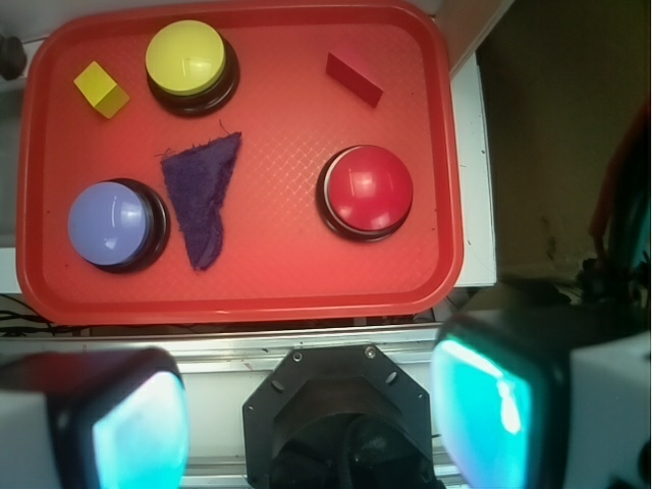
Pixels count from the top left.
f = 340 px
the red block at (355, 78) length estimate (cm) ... 6
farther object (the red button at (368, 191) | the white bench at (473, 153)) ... white bench
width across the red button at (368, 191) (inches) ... 3
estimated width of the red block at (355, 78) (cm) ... 3
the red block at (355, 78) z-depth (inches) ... 12
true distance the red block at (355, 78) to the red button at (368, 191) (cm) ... 11
